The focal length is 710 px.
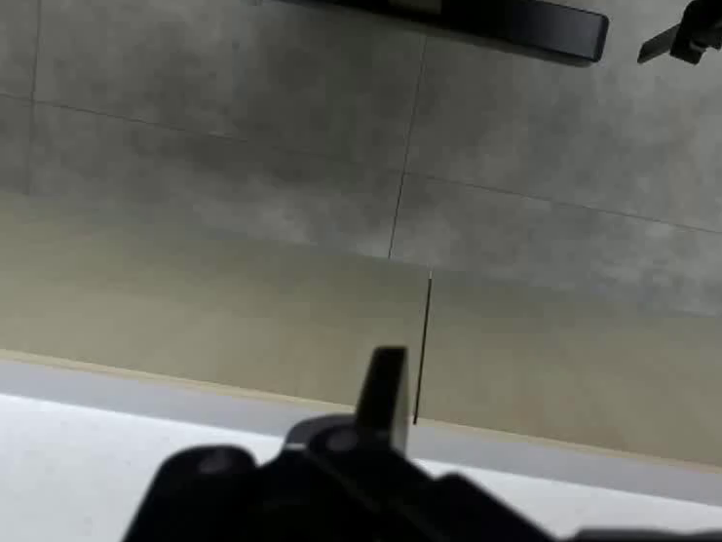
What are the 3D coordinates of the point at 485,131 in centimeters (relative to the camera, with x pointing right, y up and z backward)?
(19.3, 21.6, -109.8)

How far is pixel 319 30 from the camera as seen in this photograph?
1.105 m

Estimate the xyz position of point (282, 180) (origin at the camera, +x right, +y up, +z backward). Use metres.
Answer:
(-0.118, 0.139, -1.143)

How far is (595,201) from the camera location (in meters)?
1.093

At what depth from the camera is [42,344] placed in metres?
0.479

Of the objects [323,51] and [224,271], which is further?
[323,51]

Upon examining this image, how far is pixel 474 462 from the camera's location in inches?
13.85

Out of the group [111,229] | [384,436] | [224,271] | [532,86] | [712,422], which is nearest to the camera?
[384,436]

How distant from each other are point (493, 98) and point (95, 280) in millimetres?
653

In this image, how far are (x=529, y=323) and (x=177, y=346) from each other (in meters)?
0.405

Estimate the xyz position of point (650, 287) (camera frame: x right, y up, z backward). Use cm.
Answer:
(46.6, -2.5, -110.1)

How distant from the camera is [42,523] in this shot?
380 millimetres

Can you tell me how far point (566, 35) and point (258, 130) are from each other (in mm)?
607

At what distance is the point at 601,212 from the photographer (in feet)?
3.590

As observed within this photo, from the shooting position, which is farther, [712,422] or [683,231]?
[683,231]

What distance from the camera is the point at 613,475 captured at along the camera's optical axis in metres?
0.349

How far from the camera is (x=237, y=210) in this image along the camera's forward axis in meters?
1.157

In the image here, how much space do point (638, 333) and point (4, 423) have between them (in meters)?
0.666

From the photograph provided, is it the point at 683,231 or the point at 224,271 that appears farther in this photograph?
the point at 683,231

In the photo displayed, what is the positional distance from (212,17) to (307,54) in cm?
14.6

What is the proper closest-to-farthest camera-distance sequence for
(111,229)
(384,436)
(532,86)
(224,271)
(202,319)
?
(384,436), (202,319), (224,271), (111,229), (532,86)

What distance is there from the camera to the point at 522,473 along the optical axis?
347 millimetres

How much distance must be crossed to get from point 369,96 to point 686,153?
1.643 ft
